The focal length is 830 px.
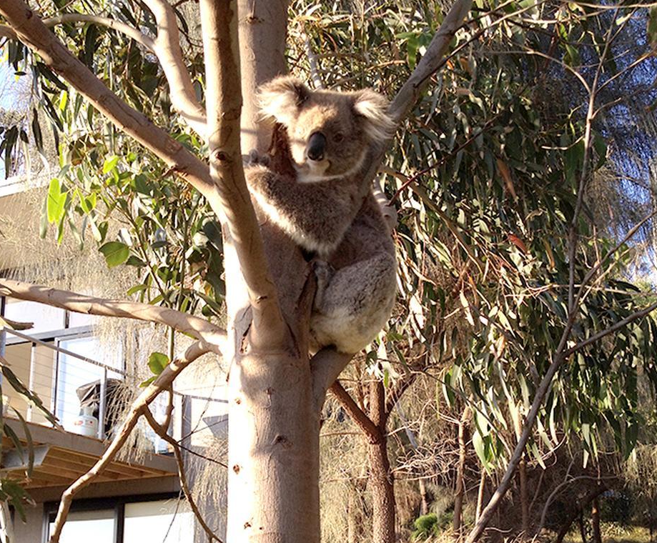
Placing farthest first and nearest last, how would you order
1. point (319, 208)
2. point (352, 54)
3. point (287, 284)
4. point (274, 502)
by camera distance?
point (352, 54) → point (319, 208) → point (287, 284) → point (274, 502)

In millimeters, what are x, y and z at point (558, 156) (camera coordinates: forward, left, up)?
(3227, -891, 444)

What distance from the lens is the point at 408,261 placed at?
120 inches

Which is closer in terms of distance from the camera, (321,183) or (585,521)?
(321,183)

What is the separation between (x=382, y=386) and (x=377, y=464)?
0.38 metres

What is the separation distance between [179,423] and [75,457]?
0.87 metres

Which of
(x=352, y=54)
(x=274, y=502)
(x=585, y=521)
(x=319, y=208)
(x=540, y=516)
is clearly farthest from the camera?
(x=585, y=521)

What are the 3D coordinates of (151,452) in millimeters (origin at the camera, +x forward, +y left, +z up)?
(6560, 1395, -1426)

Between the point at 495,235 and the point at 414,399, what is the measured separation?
2008 millimetres

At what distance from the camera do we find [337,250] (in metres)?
1.88

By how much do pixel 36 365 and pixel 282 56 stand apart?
7.33 m

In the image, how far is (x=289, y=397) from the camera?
3.99 ft

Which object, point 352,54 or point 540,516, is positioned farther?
point 540,516

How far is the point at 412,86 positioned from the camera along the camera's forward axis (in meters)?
1.48

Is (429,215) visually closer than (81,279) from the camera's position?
Yes

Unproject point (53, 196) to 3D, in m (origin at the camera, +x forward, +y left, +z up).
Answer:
(2.20, 0.73, 0.20)

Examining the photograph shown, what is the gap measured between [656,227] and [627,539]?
3644mm

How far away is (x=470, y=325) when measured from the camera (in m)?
3.58

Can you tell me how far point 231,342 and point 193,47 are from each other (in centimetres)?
205

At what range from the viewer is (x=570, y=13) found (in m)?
2.71

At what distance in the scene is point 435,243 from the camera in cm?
306

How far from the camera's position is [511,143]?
2.74 m

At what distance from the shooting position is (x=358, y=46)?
3171mm
